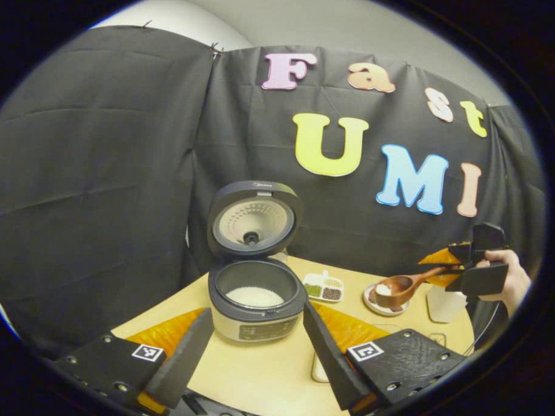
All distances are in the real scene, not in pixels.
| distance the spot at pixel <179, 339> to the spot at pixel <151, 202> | 88.7 cm |
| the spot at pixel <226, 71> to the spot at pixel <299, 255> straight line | 131.4 cm |
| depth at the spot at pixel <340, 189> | 87.4 cm |
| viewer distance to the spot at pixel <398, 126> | 72.5 cm |
